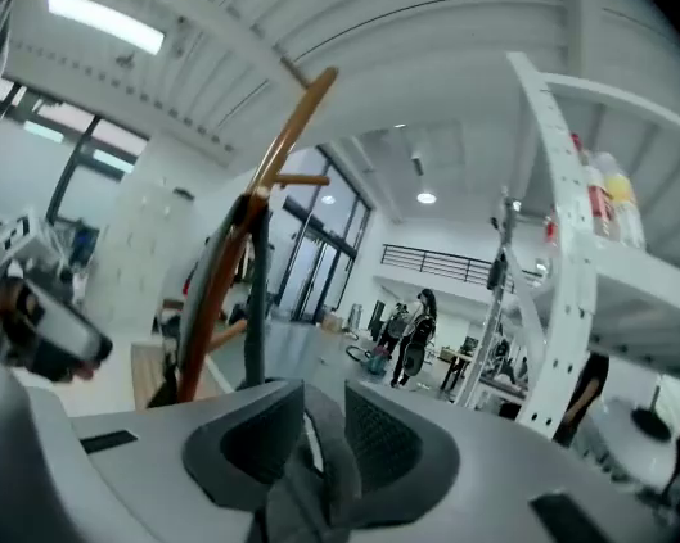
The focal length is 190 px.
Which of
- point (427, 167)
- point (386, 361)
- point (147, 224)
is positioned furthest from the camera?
point (427, 167)

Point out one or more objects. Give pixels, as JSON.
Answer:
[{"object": "bag", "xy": [296, 516]}]

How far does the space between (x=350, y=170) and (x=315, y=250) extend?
2338 millimetres

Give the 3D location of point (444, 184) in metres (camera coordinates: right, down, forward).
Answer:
(2.729, -2.285, 4.595)

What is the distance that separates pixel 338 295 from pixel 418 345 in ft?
12.812

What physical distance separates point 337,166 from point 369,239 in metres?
2.556

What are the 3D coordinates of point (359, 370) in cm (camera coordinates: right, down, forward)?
(34.1, 164.2, 299.9)

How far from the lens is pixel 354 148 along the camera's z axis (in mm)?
4297

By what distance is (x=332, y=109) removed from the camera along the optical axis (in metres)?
1.378

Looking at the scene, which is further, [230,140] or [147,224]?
[230,140]

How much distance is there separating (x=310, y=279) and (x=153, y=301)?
366.6cm

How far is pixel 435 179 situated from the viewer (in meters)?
4.578

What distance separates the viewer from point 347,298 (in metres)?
6.225

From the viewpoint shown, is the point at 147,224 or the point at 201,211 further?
the point at 201,211

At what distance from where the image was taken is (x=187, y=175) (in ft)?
7.696

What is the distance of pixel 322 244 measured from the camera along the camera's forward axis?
5.167 m

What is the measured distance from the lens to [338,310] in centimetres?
617.9

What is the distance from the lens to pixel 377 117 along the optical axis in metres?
1.347
